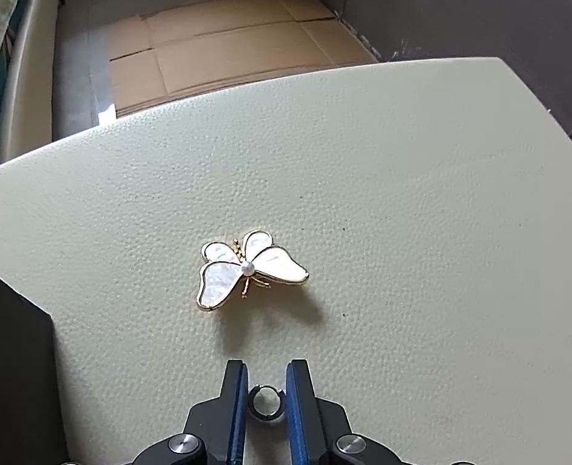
Looking through the camera, point (289, 383) is about 0.11 m away.
From the lens, point (186, 366) is about 0.12 m away.
In camera coordinates, point (47, 30) has a depth of 0.69 m.
